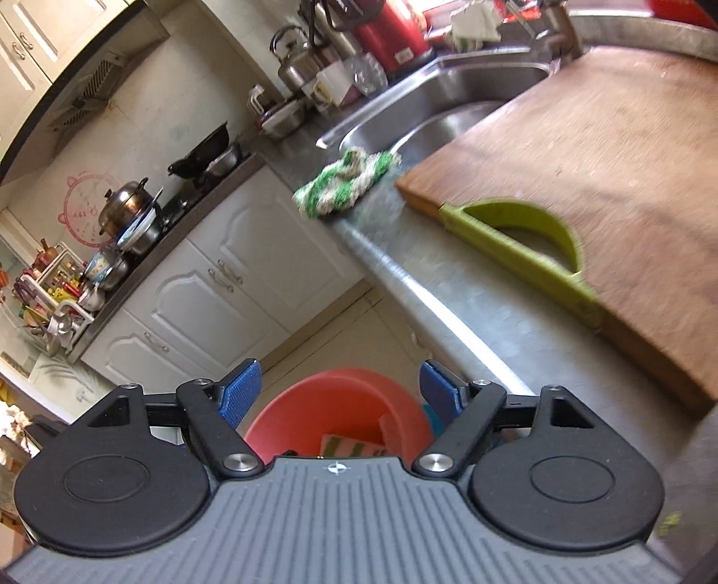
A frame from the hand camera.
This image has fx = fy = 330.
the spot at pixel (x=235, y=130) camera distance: 127 centimetres.
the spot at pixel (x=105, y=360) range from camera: 119 centimetres.
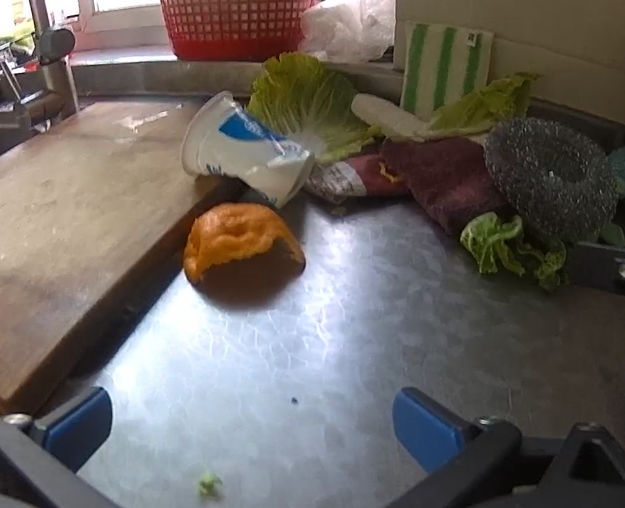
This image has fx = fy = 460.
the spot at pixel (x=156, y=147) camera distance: 37 centimetres.
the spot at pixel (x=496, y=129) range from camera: 32 centimetres.
